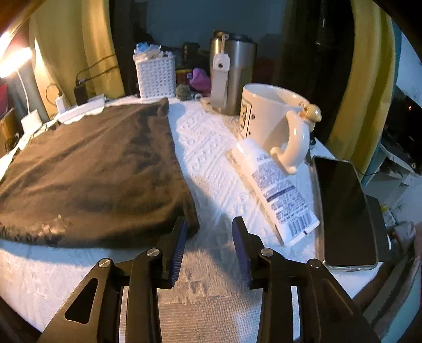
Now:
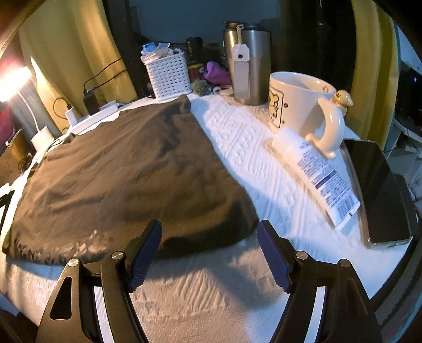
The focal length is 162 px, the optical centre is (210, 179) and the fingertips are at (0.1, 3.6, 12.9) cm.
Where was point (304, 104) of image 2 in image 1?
[271, 117]
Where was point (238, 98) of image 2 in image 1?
[215, 106]
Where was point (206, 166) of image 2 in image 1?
[163, 167]
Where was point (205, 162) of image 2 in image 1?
[164, 164]
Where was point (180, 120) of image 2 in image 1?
[153, 122]
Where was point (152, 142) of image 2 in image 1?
[122, 139]
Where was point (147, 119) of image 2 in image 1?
[125, 117]
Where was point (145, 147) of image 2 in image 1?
[115, 144]
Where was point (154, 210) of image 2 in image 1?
[109, 203]
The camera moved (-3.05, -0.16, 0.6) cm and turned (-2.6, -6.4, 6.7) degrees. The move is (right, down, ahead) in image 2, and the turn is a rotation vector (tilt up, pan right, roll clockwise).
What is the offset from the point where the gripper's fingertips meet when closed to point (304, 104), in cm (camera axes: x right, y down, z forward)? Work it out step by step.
Same point in image 1: (271, 117)
Lens distortion: too large to triangulate
Depth ~ 15.5 cm
Right of the camera ~ 11.2 cm
Down from the camera ~ -8.9 cm
From the fingertips = (right, down, depth) - fingertips = (11.2, -8.9, 15.5) - (0.1, 3.6, 12.9) = (11.1, -12.5, 2.6) cm
Between the fingers? no
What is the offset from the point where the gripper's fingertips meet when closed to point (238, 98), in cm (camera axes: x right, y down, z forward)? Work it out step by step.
Same point in image 1: (215, 106)
Lens distortion: too large to triangulate
Depth ~ 27.2 cm
Right of the camera ~ 5.2 cm
Down from the camera ~ -15.1 cm
From the fingertips = (right, down, depth) - fingertips = (5.2, -15.1, 27.2) - (0.1, 3.6, 12.9) = (5.1, -18.7, 14.3) cm
Between the fingers? no
